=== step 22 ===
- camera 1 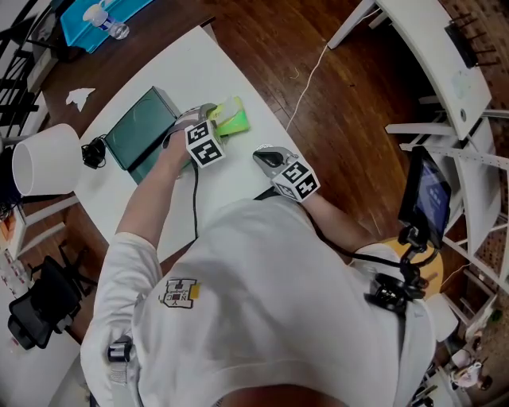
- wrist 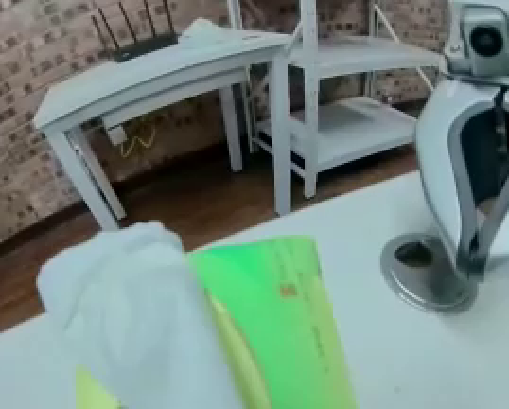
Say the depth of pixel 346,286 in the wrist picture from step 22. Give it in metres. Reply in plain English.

Maybe 0.17 m.

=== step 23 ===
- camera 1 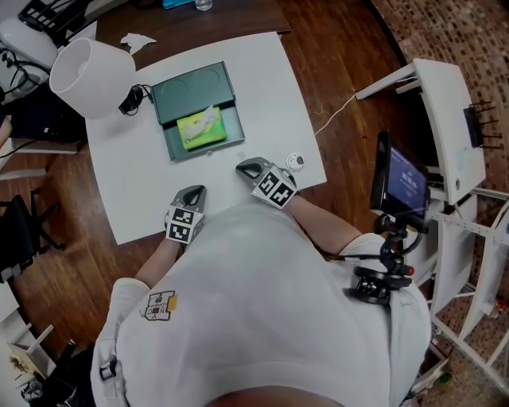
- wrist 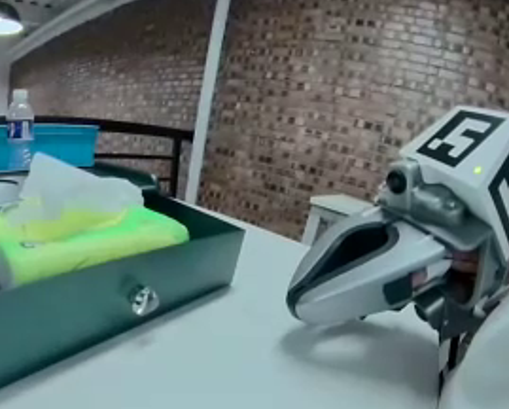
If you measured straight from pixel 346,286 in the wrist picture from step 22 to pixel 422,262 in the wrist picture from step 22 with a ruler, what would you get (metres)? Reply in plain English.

About 0.06 m apart.

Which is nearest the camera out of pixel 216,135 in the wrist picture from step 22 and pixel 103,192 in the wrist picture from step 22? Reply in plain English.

Pretty sure it's pixel 103,192 in the wrist picture from step 22.

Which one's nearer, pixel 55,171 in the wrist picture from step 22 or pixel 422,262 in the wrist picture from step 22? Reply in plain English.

pixel 422,262 in the wrist picture from step 22

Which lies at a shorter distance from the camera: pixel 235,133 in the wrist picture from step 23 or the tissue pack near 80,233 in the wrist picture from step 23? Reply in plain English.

The tissue pack near 80,233 in the wrist picture from step 23.

